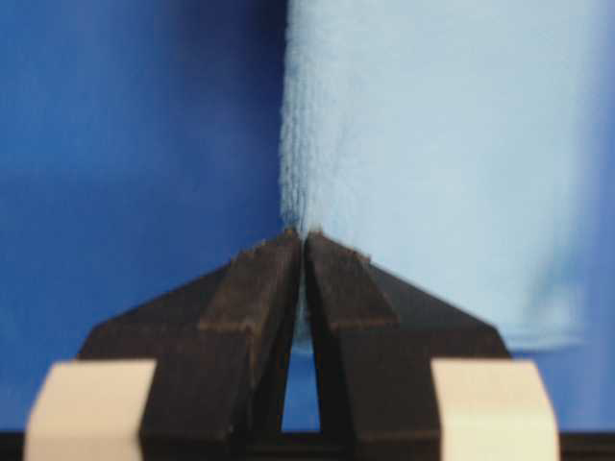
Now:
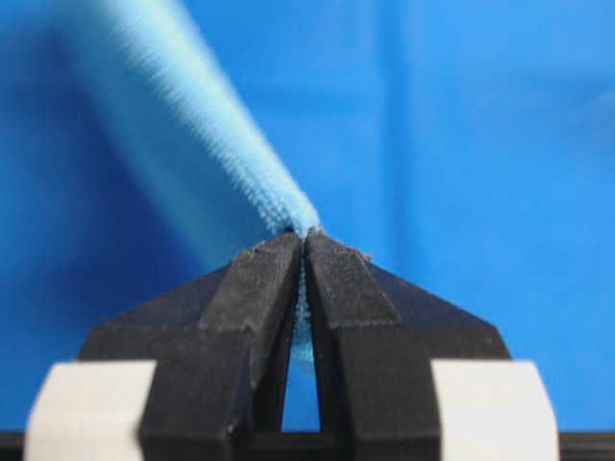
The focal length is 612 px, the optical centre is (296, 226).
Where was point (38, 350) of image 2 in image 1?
[163, 145]
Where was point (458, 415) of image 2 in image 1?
on the gripper
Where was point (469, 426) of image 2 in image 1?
on the gripper
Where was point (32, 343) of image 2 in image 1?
[155, 135]
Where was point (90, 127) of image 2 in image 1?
out of view
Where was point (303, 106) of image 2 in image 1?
out of view
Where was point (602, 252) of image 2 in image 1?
out of view
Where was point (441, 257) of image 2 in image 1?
out of view
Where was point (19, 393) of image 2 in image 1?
[136, 196]
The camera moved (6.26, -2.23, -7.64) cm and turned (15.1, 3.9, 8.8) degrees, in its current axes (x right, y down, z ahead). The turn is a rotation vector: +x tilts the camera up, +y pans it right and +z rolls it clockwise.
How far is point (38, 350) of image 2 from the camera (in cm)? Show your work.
Same point in image 1: (163, 145)
Lens distortion: small
Without the rotation = (163, 145) rotated by (-15.1, -3.9, -8.8) degrees = (119, 332)
Disparity in x = 119 - 38 = 81 px
Pixels from centre = 119 - 296 = -177 px
Depth = (focal length * move right - pixels from centre * move ahead) / disparity = (612 * 6.26 - (-177) * (-7.64)) / 81 = (3831.12 - 1352.28) / 81 = 2478.84 / 81 = 30.6 cm
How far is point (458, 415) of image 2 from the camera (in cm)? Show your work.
Same point in image 1: it moves with the camera, so can't triangulate
Depth by eye ≈ 7.2 cm
